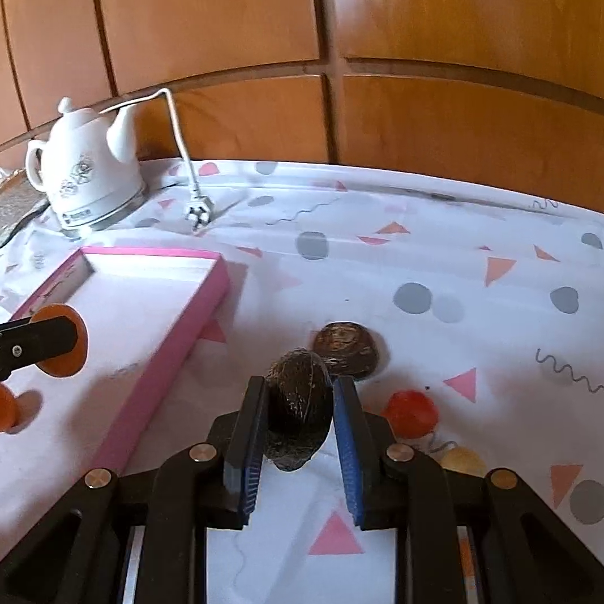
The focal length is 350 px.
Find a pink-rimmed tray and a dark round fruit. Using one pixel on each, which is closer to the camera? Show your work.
Pink-rimmed tray: pixel (145, 304), depth ≈ 27.9 cm
Dark round fruit: pixel (346, 348), depth ≈ 21.1 cm
Comparison: 21.1 < 27.9
Closer: dark round fruit
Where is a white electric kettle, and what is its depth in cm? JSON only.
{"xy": [88, 172], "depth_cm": 37.7}
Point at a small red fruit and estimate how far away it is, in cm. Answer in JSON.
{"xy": [412, 415], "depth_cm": 17.4}
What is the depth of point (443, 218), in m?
0.338
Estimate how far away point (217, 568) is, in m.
0.127
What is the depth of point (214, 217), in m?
0.395
